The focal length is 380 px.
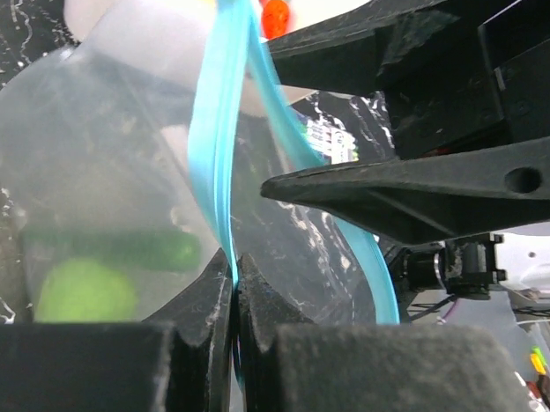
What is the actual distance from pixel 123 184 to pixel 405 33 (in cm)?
23.4

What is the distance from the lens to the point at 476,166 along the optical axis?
121 millimetres

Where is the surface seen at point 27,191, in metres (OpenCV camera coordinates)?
(-0.219, -0.013, 0.317)

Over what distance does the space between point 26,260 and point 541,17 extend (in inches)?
14.64

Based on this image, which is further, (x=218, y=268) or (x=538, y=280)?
(x=538, y=280)

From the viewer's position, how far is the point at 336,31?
140 mm

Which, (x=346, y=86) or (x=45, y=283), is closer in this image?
(x=346, y=86)

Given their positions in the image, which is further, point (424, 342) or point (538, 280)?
point (538, 280)

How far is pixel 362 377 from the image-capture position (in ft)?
0.104

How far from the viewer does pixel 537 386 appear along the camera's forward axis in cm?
79.0

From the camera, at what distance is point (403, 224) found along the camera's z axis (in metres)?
0.162

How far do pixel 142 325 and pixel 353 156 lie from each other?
57.9cm

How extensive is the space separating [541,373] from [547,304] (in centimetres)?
14.8

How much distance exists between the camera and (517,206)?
0.434ft

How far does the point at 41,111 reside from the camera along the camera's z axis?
0.317 meters

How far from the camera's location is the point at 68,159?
0.307m

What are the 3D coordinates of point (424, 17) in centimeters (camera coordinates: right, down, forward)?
(5.2, -6.6, 13.7)

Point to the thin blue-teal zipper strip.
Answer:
(213, 143)
